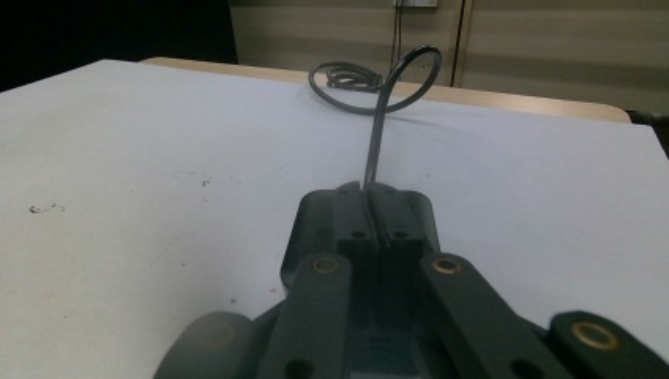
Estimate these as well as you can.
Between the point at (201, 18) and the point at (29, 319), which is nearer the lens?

the point at (29, 319)

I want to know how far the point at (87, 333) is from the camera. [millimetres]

174 mm

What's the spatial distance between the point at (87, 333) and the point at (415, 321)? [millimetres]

180 mm

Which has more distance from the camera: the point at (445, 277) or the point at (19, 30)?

the point at (19, 30)

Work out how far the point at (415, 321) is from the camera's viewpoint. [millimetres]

77 mm

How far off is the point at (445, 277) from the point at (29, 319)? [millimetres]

225 mm

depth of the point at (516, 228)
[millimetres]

217 mm

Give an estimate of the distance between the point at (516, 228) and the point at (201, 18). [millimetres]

1256 mm

